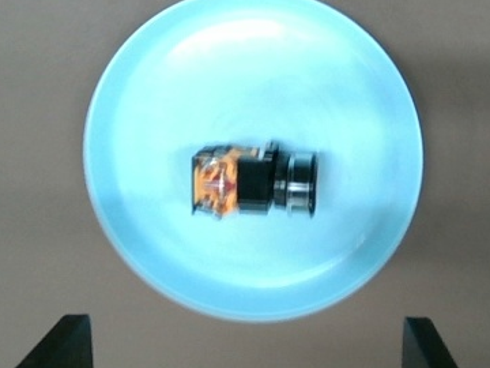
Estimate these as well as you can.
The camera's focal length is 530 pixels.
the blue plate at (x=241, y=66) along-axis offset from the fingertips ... 13.3 centimetres
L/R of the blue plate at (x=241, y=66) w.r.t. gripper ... Left
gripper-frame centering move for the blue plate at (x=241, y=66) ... Left by 1.1 centimetres, up by 9.5 centimetres
